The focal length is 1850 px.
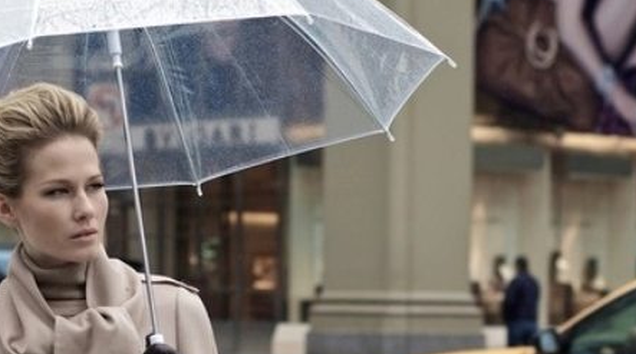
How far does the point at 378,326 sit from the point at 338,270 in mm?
1230

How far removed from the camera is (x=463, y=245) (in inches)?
1061

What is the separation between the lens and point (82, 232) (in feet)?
10.7

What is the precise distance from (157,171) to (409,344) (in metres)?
21.4

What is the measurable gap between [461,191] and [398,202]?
111cm

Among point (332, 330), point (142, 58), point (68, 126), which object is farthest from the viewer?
point (332, 330)

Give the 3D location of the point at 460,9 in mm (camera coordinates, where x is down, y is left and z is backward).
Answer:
(-2445, -2069, -27033)

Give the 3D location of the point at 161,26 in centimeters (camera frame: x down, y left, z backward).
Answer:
(-36, 37, -443)

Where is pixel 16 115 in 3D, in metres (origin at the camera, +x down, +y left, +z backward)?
(-0.11, 0.53, -3.28)

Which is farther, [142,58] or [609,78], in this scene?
[609,78]

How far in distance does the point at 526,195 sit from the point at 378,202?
3401mm

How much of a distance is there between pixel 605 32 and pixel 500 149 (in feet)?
9.12

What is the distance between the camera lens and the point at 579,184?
29.8m

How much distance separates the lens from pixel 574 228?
29513mm

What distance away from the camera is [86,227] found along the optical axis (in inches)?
129

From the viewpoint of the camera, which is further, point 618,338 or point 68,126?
point 618,338

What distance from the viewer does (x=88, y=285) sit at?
10.9 feet

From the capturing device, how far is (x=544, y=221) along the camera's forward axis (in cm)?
2914

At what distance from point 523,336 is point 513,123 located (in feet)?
18.3

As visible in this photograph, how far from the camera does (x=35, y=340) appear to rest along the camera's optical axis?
3.26m

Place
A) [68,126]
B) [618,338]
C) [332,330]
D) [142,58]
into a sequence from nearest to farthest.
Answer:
1. [68,126]
2. [142,58]
3. [618,338]
4. [332,330]

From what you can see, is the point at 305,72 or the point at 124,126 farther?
the point at 305,72

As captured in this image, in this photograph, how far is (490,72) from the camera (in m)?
27.9
